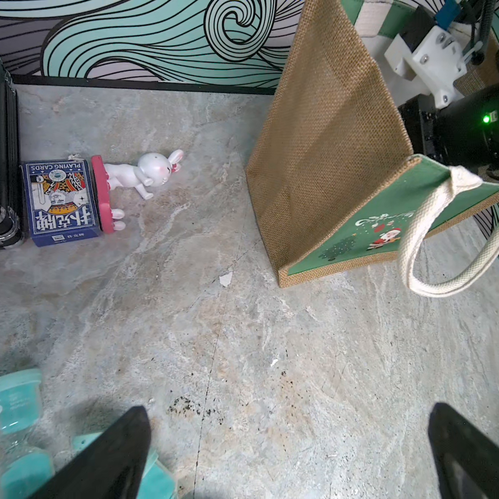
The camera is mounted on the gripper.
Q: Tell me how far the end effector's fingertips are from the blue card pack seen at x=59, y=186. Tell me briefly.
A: The blue card pack seen at x=59, y=186 is located 34.9 centimeters from the end effector's fingertips.
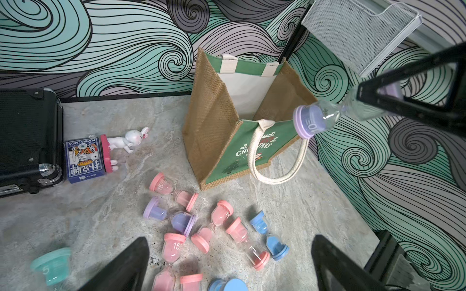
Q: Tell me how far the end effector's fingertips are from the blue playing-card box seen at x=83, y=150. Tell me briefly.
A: The blue playing-card box seen at x=83, y=150 is located 41.4 centimeters from the end effector's fingertips.
